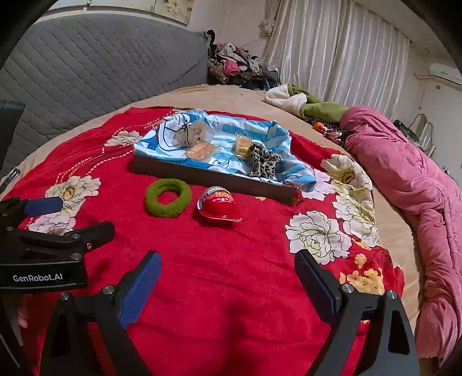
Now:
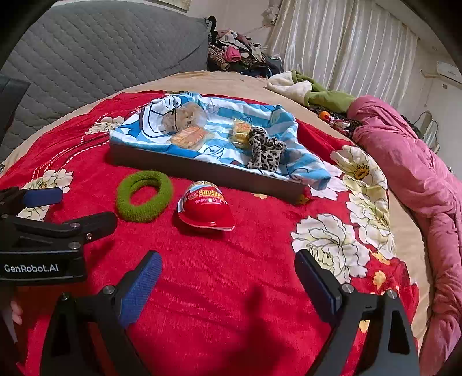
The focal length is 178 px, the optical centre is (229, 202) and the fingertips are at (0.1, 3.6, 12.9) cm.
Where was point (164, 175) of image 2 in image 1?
[183, 182]
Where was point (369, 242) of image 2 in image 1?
[353, 234]
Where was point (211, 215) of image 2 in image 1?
[223, 210]
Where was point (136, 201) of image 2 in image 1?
[162, 202]
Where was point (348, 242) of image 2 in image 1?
[332, 232]
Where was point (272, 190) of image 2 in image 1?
[269, 193]
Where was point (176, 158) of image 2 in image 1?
[192, 168]
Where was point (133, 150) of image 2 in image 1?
[156, 162]
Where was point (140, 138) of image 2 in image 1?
[158, 151]
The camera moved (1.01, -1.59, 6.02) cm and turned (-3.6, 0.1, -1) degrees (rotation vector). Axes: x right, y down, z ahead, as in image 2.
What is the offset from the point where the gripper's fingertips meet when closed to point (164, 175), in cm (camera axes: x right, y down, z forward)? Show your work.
Match in image 1: (183, 182)
Lens distortion: too large to triangulate
Depth ≈ 21.5 cm
Right of the camera ≈ -8.4 cm
Down from the camera ≈ -3.4 cm
Offset = (right, down, depth) − fingertips = (-8.4, -3.4, 21.5) − (0.1, 3.6, 12.9) = (-8.5, -7.0, 8.6) cm
Between the fingers? no
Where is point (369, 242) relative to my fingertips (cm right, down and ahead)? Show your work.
Match in image 1: (353, 234)
Lens distortion: too large to triangulate
Depth ≈ 19.0 cm
Right of the camera ≈ 19.9 cm
Down from the camera ≈ 5.7 cm
Offset = (right, down, depth) − fingertips = (19.9, 5.7, 19.0) − (0.1, 3.6, 12.9) = (19.8, 2.1, 6.1) cm
Between the fingers? no
